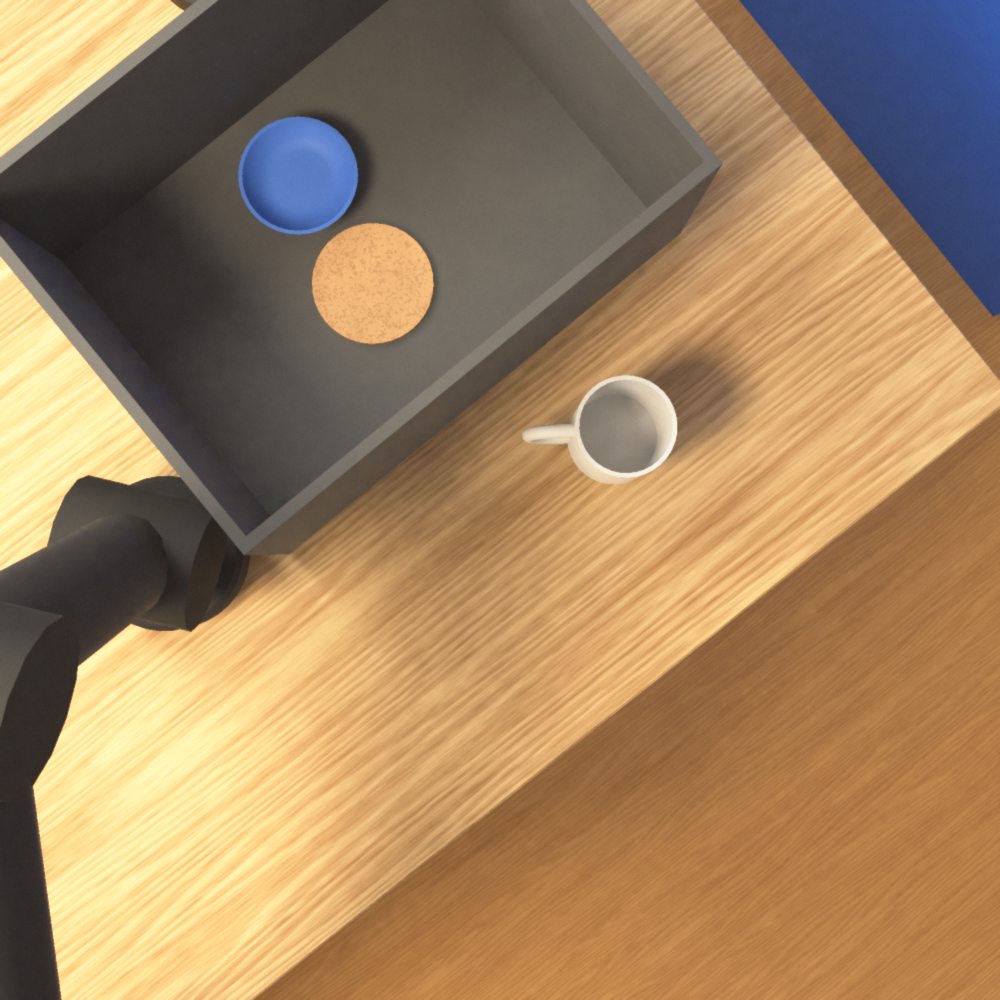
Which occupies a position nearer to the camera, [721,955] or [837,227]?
[837,227]

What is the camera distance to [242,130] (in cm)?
93.7

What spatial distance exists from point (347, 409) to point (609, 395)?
20.6cm

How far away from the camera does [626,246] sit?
78.4cm

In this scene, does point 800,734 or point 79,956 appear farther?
point 800,734

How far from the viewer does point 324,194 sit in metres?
0.93

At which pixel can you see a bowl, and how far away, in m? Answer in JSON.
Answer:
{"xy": [298, 175], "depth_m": 0.931}

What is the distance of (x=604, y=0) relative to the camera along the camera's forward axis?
947 millimetres

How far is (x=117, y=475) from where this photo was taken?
926 millimetres

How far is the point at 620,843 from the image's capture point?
1.57 m

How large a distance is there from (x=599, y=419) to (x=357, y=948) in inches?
37.36

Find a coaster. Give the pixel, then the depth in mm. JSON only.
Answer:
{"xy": [372, 283], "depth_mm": 928}

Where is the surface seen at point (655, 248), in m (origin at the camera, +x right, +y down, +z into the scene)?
(0.119, -0.193, 0.906)

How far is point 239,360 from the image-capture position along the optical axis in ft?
3.05

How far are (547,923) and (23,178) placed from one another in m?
1.16

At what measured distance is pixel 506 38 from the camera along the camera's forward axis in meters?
0.94

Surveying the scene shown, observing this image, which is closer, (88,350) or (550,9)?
(88,350)

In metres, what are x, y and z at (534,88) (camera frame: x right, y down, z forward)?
(0.027, -0.327, 0.940)

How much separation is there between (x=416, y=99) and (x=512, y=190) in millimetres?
105
